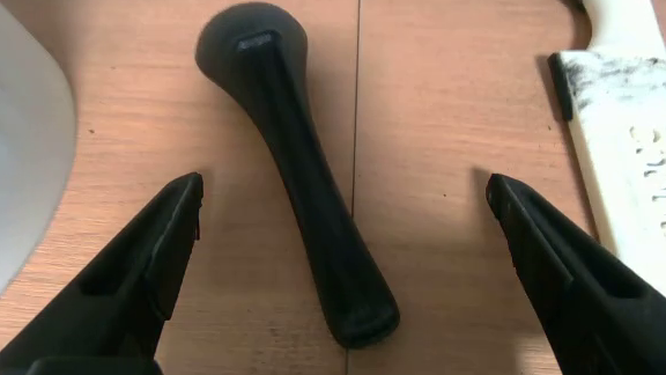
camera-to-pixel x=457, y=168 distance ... 0.148 m
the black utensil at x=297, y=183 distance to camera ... 0.131 m
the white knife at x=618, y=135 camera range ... 0.139 m
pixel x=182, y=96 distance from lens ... 0.155 m
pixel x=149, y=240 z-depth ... 0.088 m
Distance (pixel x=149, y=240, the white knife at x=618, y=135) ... 0.158 m
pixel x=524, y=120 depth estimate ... 0.153 m
